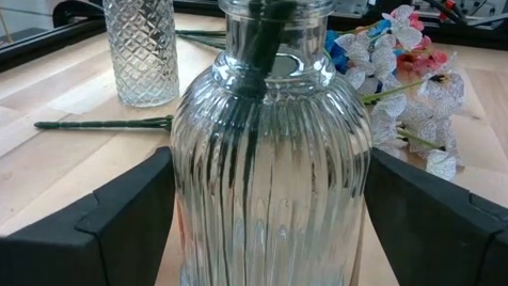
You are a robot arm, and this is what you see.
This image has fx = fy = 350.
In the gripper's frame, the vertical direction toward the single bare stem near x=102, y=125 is down.
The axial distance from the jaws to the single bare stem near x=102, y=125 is 14.3 cm.
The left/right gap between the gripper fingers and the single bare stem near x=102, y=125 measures 11.4 cm to the left.
